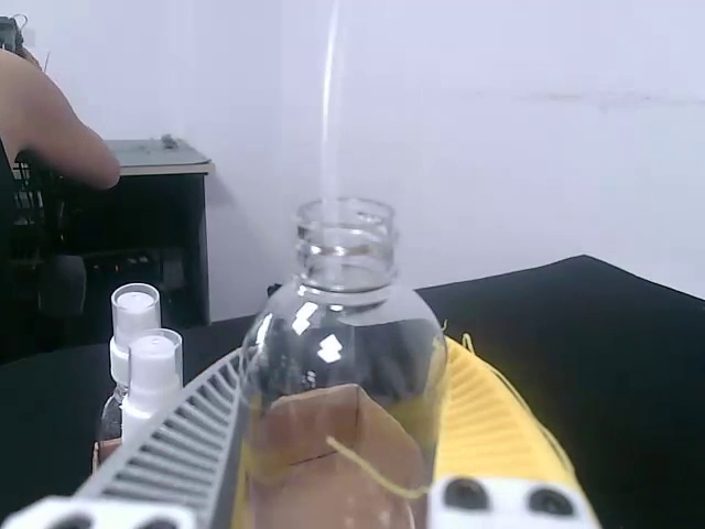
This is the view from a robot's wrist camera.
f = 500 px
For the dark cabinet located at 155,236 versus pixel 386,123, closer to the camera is pixel 386,123.
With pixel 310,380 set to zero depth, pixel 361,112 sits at 118.7 centimetres.
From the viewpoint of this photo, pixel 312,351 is 10.0 centimetres away.
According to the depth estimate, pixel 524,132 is 90.5 centimetres from the camera.
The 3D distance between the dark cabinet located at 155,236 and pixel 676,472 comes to 152.0 centimetres.
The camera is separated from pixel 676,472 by 34.0 centimetres.
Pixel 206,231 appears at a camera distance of 173.3 centimetres.
